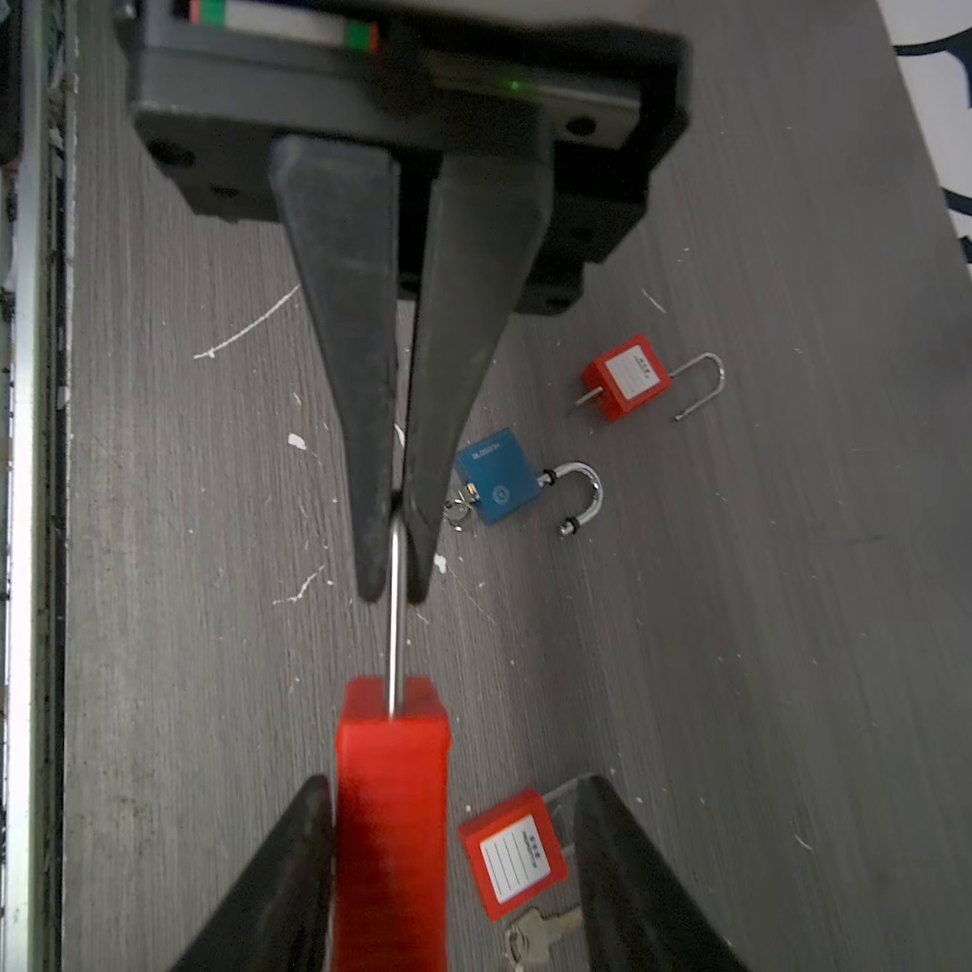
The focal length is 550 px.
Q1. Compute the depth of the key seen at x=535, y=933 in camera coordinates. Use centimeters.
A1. 28.6 cm

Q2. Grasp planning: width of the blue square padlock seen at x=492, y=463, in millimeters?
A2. 36 mm

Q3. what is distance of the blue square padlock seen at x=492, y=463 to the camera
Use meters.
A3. 0.325 m

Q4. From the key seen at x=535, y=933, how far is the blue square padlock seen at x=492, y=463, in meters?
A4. 0.236 m

